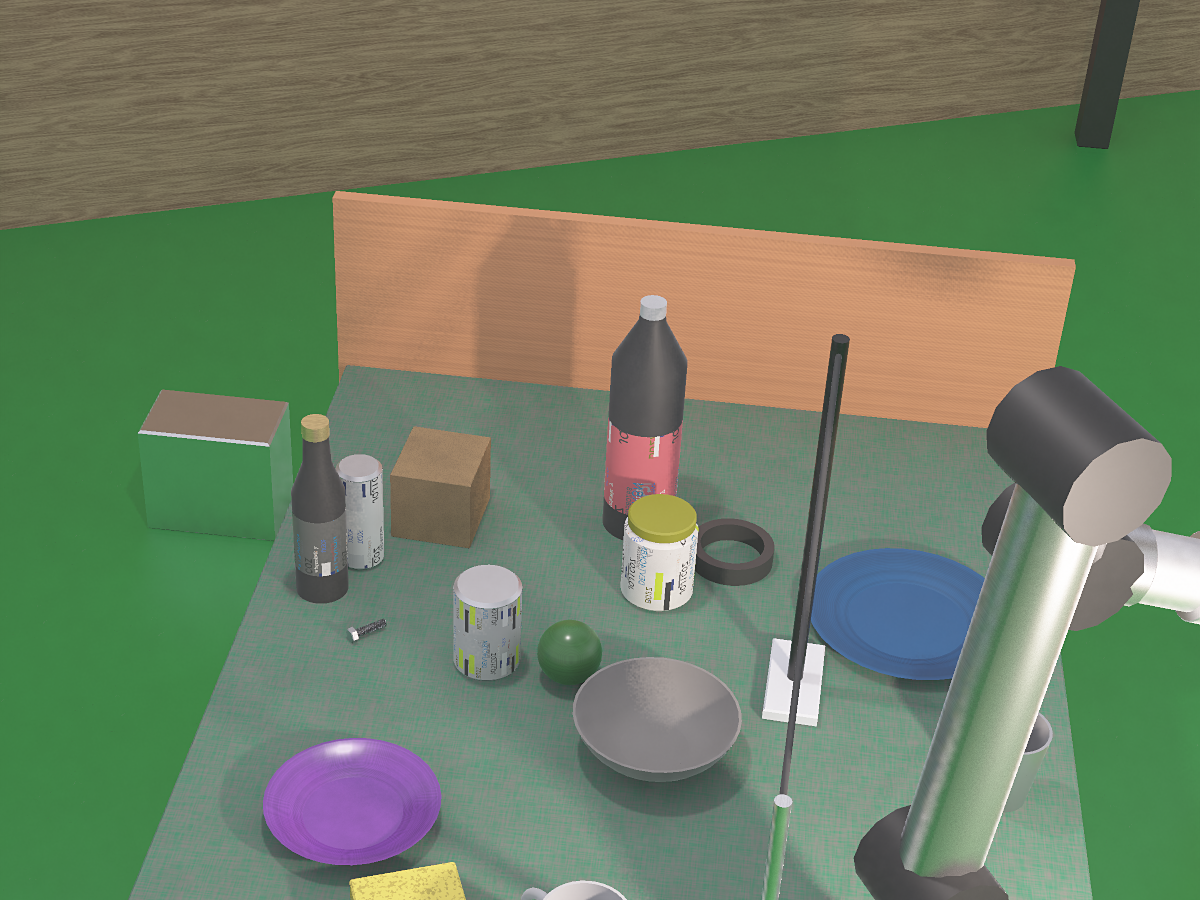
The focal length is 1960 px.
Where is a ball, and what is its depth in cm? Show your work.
Location: (569, 652)
Edges: (547, 675), (592, 629)
Size in the image = √((592 − 547)² + (675 − 629)²) = 64 px
True size ≈ 7.0 cm
Distance from the camera = focal length × true size / size in the image = 1960 × 7.0 / 64 = 214.4 cm
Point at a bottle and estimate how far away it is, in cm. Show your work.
Location: (644, 415)
Edges: (608, 414), (682, 421)
Size in the image = √((682 − 608)² + (421 − 414)²) = 74 px
True size ≈ 8.6 cm
Distance from the camera = focal length × true size / size in the image = 1960 × 8.6 / 74 = 227.8 cm
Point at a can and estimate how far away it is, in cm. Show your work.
Location: (363, 510)
Edges: (357, 454), (371, 567)
Size in the image = √((371 − 357)² + (567 − 454)²) = 114 px
True size ≈ 13.9 cm
Distance from the camera = focal length × true size / size in the image = 1960 × 13.9 / 114 = 239.0 cm
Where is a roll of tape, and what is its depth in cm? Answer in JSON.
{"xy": [734, 570], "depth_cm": 228.6}
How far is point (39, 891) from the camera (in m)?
2.697
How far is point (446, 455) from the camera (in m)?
2.330
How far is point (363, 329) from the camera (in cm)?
261.9
